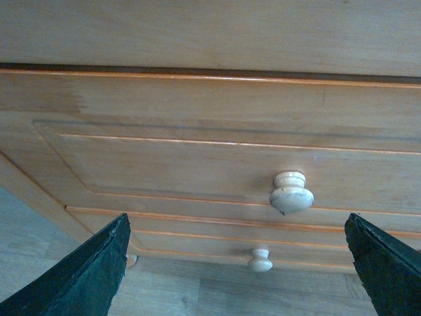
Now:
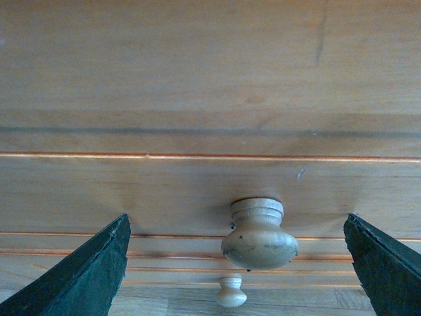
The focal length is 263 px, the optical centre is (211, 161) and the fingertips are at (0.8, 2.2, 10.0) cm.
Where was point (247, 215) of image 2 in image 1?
[285, 180]
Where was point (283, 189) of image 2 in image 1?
[306, 166]
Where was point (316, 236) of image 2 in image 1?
[324, 205]
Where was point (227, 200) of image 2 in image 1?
[273, 173]
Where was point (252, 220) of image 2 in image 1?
[288, 183]
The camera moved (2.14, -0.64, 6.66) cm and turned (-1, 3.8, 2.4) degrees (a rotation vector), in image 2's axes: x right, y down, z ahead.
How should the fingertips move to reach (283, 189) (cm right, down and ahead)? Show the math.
Match in image 1: (306, 166)
Lens distortion: small, but there's too little parallax to triangulate reliably
Depth by eye ≈ 8.1 cm
Right of the camera = (x - centre x) * depth / focal length = (283 - 211) * 8.1 / 263 = 2.2 cm
Down from the camera = (y - centre y) * depth / focal length = (189 - 161) * 8.1 / 263 = 0.9 cm
Offset = (right, down, depth) - fingertips = (2.2, 0.9, 8.1) - (0.8, 2.2, 10.0) = (1.4, -1.3, -1.9) cm
Would the fingertips close on that exact spot? no
